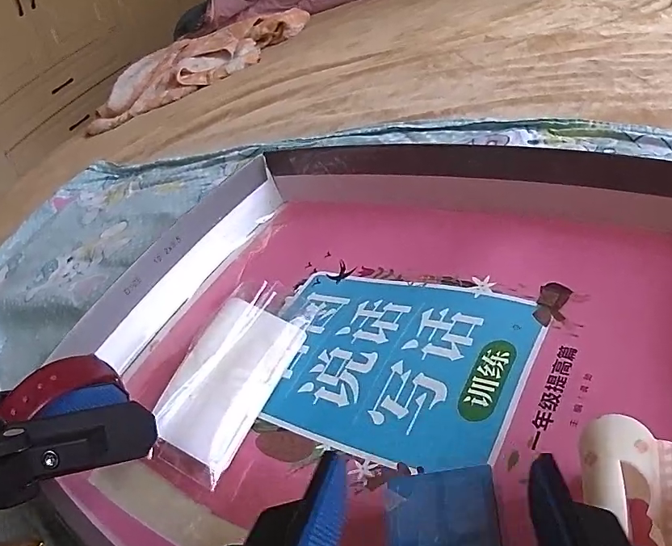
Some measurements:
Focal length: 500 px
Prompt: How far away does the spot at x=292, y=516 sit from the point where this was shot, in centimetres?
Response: 8.8 cm.

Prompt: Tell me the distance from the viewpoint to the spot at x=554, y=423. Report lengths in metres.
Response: 0.140 m.

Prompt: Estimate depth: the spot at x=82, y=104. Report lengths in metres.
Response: 2.052 m.

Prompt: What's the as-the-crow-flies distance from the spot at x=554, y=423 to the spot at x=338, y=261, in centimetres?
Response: 14.2 cm.

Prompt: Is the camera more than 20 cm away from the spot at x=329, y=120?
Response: Yes.

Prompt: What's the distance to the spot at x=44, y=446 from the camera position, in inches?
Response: 4.9 in.

